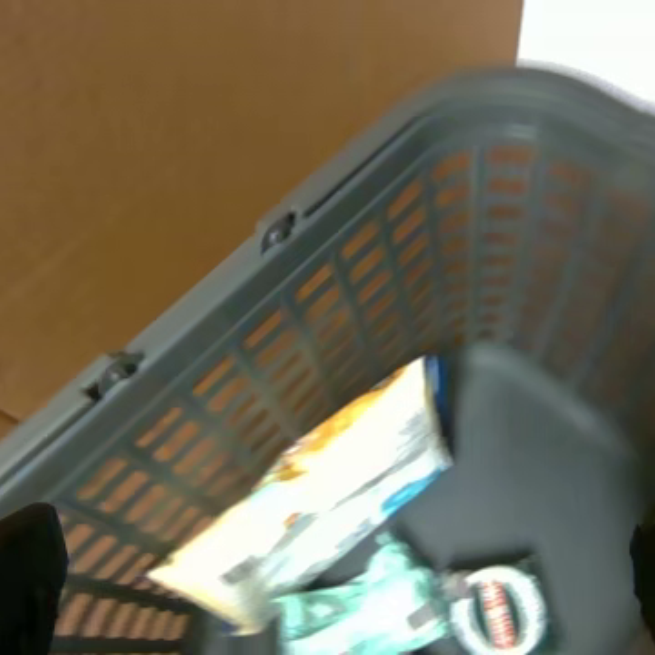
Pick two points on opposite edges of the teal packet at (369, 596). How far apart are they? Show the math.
Real size: about 11.5 cm
Edge pixels: (278, 609), (440, 586)
Size in the image = sqrt((440 - 278)^2 + (609 - 586)^2) = 164 px
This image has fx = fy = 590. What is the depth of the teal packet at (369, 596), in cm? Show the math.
Depth = focal length * real size / size in the image = 590 * 11.5 / 164 = 41.4 cm
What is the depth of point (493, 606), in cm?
39.5
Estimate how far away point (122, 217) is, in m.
0.410
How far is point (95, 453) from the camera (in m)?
0.277
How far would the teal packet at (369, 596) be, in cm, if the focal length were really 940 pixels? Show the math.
Depth = focal length * real size / size in the image = 940 * 11.5 / 164 = 65.9 cm
